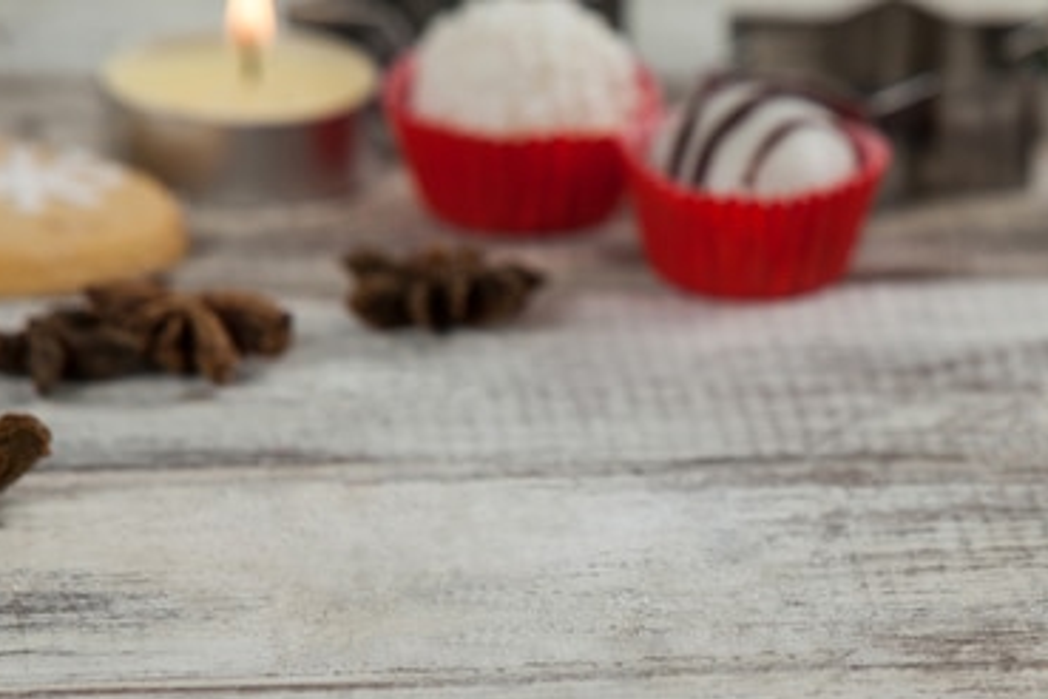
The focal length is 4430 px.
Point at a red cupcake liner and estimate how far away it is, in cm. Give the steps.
Pixel: (512, 166)
Opposite edges: (401, 154), (626, 180)
Apparent size = √((626 − 401)² + (180 − 154)²) = 226 px
True size ≈ 3.9 cm
Depth = focal length × true size / apparent size = 4430 × 3.9 / 226 = 76.4 cm
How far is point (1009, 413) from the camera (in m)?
0.721
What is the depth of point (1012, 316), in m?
0.758
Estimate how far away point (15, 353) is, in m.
0.709
